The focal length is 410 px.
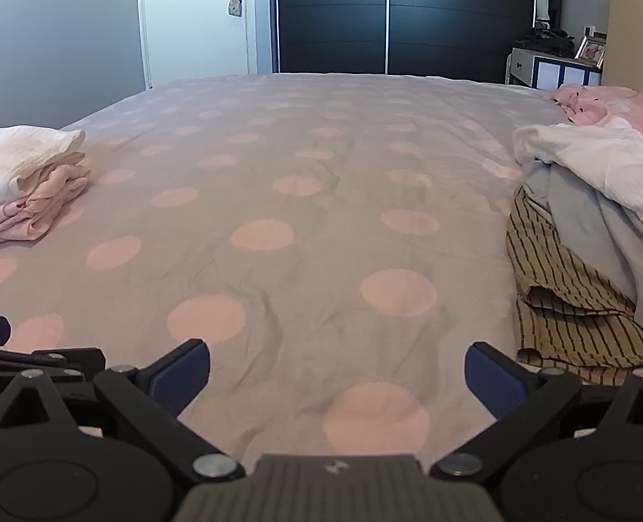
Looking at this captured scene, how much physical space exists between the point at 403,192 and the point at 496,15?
2144 mm

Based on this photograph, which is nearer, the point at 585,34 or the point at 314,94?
the point at 314,94

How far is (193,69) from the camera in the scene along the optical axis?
249.8 cm

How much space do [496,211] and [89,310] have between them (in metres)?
0.511

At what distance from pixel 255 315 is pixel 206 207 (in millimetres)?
241

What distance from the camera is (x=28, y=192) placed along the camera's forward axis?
0.483 m

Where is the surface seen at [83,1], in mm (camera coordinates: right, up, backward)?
(-1406, 1484, -1788)

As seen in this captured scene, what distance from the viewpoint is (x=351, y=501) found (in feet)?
0.163

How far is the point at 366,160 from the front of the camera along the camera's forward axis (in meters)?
0.701

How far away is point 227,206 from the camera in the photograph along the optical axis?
21.70 inches

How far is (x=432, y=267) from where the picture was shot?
1.398 ft

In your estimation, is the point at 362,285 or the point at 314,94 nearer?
the point at 362,285

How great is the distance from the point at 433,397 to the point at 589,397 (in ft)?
0.734

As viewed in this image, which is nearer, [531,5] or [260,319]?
[260,319]

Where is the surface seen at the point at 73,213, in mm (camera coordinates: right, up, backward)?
(-374, 67, -547)

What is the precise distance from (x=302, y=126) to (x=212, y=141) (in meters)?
0.201

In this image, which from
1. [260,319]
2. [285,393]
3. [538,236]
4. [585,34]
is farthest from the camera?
[585,34]

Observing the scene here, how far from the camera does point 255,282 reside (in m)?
0.408

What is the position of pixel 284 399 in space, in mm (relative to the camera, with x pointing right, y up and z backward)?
(-27, -100, -290)

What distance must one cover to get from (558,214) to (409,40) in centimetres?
216.9

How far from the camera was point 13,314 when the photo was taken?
359 millimetres

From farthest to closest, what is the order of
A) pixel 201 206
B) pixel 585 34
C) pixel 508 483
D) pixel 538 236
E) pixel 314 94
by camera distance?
1. pixel 585 34
2. pixel 314 94
3. pixel 201 206
4. pixel 538 236
5. pixel 508 483

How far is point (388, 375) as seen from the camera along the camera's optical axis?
30.6cm
